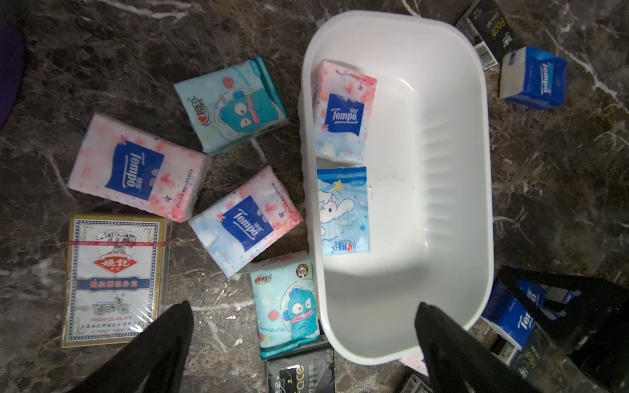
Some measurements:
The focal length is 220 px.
[request] Which gripper side, right or left, should face away from the pale pink pack at (132, 168) for a sideways push, as the camera sees it?
[reply] Right
[request] From the camera's view, which side of the gripper, right or left, is the same side the pale pink pack at (132, 168) is on?
[reply] Left
